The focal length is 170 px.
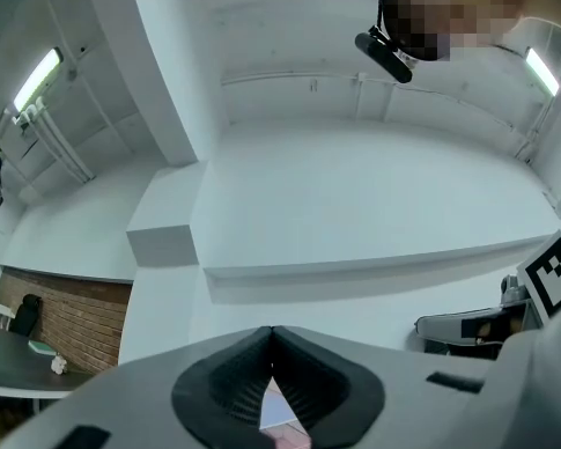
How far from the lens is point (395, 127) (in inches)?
63.81

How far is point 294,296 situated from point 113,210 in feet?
5.54

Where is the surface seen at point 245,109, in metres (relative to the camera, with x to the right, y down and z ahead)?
(-0.343, -1.212, 1.651)

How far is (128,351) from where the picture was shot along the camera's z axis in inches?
20.53

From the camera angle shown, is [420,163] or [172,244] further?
[420,163]

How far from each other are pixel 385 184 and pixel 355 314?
84.4cm

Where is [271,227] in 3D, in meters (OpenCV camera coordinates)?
(-0.049, 0.015, 0.921)

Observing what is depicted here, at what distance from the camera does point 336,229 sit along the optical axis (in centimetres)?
89.1

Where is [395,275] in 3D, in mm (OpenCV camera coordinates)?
(651, 278, 873)

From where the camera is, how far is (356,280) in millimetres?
879

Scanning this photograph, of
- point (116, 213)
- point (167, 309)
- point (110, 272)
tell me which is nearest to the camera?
point (167, 309)

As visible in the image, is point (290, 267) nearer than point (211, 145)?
Yes

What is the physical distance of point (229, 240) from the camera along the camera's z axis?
0.89m

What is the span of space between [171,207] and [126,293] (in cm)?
73.1

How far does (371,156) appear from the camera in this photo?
127.7 cm

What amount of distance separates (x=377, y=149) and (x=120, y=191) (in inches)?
94.47

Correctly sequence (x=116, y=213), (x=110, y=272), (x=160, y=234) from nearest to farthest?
(x=160, y=234)
(x=110, y=272)
(x=116, y=213)

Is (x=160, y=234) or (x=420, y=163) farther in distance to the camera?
(x=420, y=163)

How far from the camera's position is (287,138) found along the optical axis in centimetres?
147.8

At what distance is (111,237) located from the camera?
100.7cm

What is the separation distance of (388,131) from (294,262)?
1717 mm

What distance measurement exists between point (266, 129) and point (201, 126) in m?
0.72

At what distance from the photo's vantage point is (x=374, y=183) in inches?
42.98
